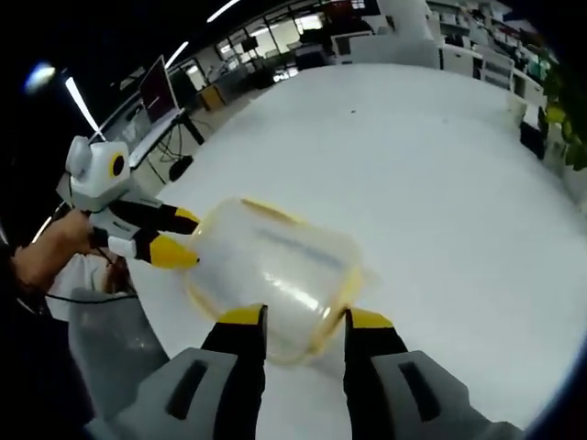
farther from camera: the spot at (x=235, y=159) or the spot at (x=239, y=63)? -> the spot at (x=239, y=63)
Can you tell how far the spot at (x=296, y=190) is from the camera? -> 28.7 cm
When you look at this photo, can you tell me which of the two, the spot at (x=195, y=169) or the spot at (x=312, y=259), is positioned farther away from the camera that took it? -> the spot at (x=195, y=169)
What's the range from the camera to the spot at (x=249, y=76)? -> 375.2 cm
How far away does the spot at (x=345, y=202) sit from the point where this was shot? -> 24.7 cm
Work out how far the spot at (x=345, y=202) is from the spot at (x=239, y=63). -> 536.8 cm
